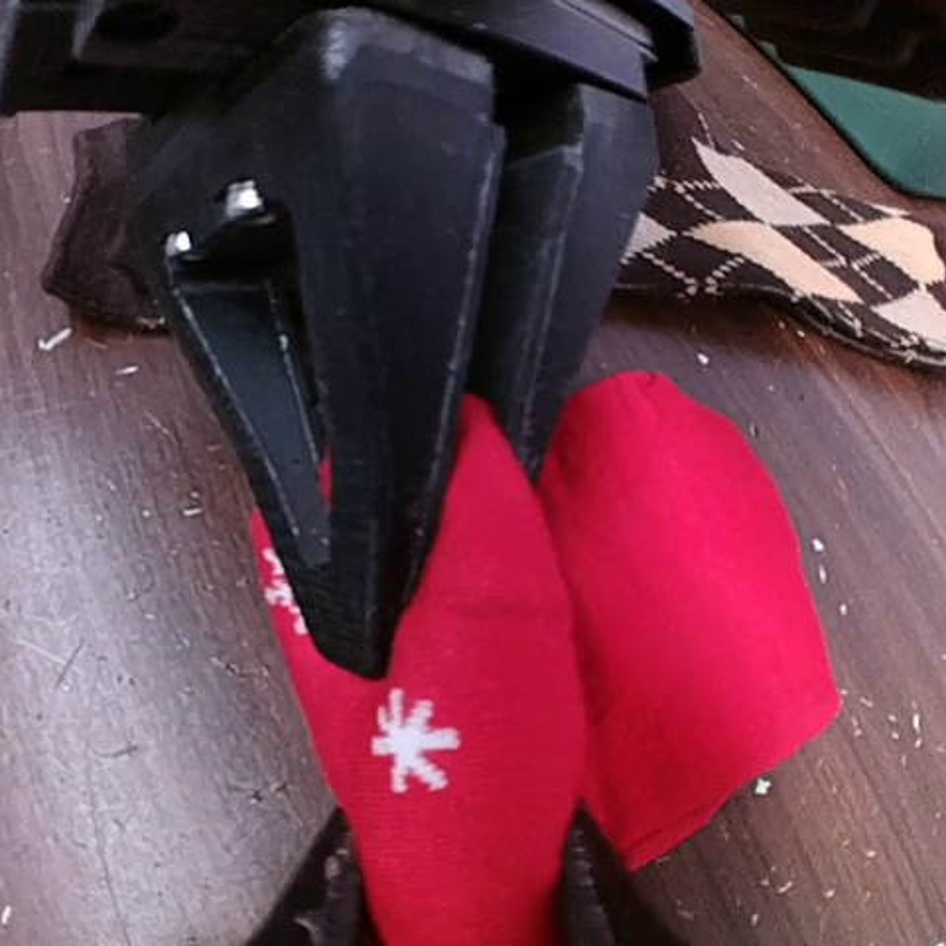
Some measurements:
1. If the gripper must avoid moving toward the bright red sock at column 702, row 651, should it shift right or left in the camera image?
left
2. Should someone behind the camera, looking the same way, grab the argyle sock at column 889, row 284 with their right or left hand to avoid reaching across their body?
right
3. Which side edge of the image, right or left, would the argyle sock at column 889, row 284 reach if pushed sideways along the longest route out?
left
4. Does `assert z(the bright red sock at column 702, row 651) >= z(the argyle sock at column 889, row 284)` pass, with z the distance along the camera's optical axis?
no
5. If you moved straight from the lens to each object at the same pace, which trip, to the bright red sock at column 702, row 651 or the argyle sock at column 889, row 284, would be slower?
the argyle sock
